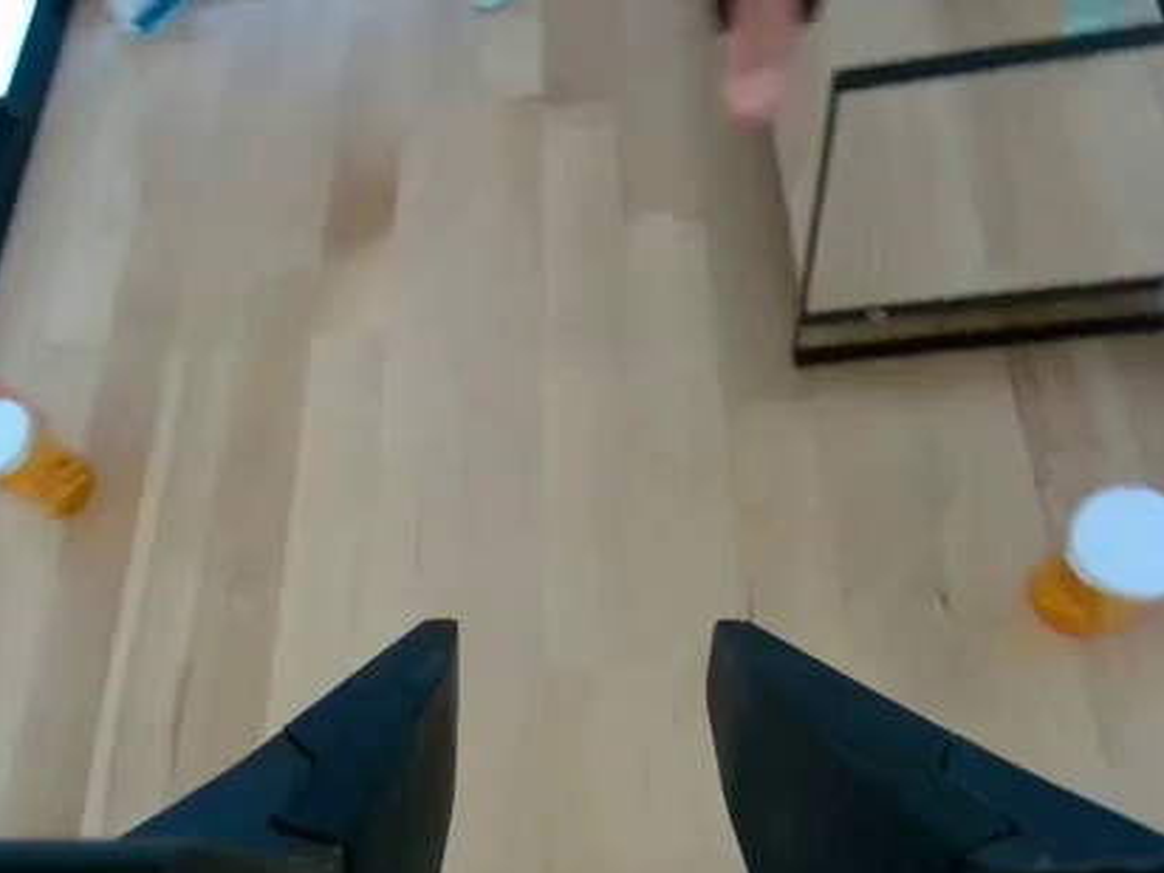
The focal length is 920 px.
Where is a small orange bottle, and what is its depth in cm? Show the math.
Position in the image: (1123, 569)
Edges: (1082, 504), (1140, 610)
Size in the image = sqrt((1140 - 1082)^2 + (610 - 504)^2) = 121 px
Actual size: about 4.5 cm
Depth = focal length * actual size / size in the image = 920 * 4.5 / 121 = 34.2 cm
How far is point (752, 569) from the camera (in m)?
0.442
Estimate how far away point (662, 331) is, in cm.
50.5
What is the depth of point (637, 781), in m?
0.413
